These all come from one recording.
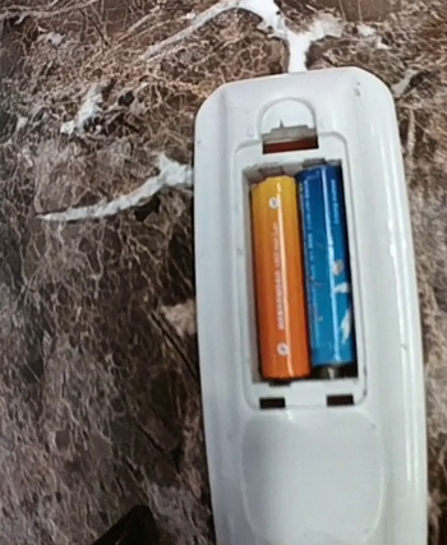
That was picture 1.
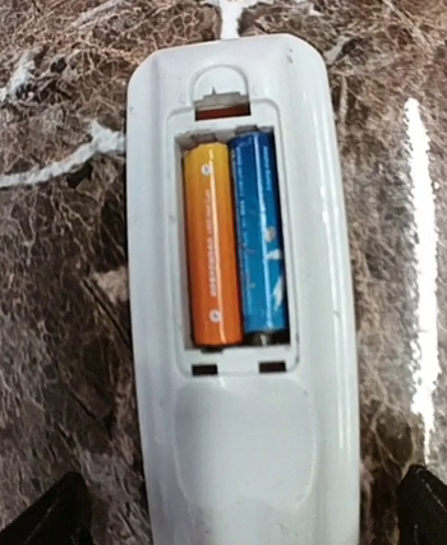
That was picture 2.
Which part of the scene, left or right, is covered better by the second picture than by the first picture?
right
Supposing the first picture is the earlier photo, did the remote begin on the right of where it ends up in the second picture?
yes
